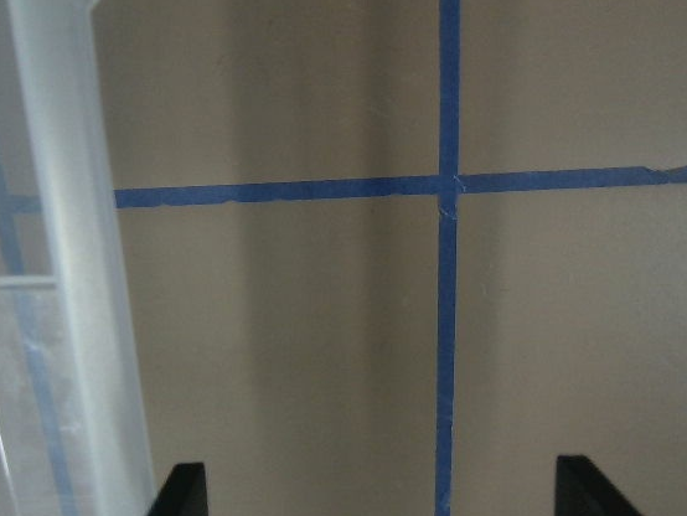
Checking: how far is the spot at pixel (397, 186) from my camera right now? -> 30.3 cm
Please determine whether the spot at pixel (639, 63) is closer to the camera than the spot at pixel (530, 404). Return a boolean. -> true
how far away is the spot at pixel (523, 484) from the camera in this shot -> 36.0 cm
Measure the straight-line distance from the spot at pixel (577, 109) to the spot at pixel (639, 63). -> 3.6 cm
